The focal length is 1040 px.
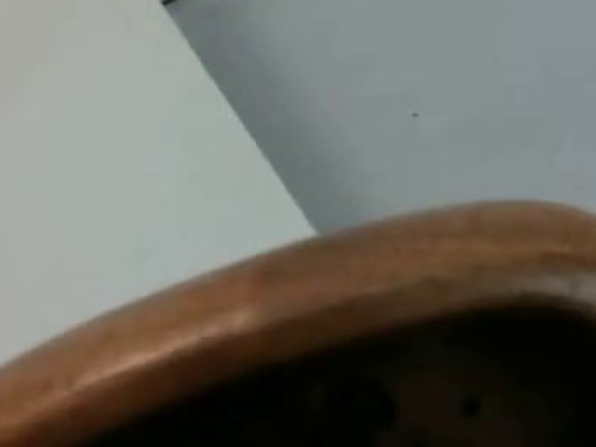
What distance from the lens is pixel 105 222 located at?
19.13 inches

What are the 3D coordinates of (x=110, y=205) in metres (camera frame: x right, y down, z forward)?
(-0.088, -0.008, 0.491)

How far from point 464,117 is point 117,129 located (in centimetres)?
17.8

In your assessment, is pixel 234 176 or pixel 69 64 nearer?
pixel 69 64

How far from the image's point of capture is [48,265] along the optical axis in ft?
1.501

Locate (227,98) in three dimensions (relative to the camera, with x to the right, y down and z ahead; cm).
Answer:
(-4.0, -7.1, 59.5)

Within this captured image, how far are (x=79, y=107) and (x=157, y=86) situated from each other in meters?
0.053

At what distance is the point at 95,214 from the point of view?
483 millimetres

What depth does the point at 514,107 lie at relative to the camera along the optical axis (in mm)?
529

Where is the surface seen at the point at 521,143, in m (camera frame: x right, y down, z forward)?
(0.114, -0.041, 0.538)

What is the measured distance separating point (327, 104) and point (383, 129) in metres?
0.035

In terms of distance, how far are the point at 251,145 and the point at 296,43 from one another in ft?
0.196

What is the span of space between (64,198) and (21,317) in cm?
6.0

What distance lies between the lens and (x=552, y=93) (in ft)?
1.693

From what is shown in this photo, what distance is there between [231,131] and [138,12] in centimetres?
7.9

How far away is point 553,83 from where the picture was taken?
513 millimetres

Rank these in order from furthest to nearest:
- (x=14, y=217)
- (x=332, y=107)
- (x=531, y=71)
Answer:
(x=332, y=107)
(x=531, y=71)
(x=14, y=217)

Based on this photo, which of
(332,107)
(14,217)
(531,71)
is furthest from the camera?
(332,107)

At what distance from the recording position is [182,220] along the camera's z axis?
0.522 m

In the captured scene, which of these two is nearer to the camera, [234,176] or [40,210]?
[40,210]

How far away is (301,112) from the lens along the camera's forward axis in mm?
592

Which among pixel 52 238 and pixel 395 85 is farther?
pixel 395 85

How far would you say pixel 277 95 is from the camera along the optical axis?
1.937 ft
